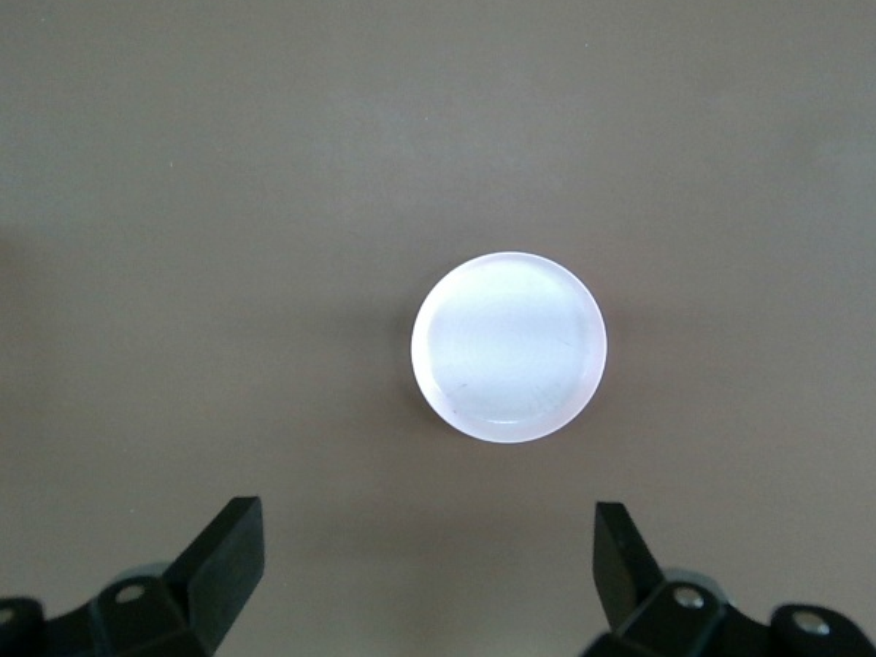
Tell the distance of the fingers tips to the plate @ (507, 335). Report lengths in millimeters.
around 386 mm
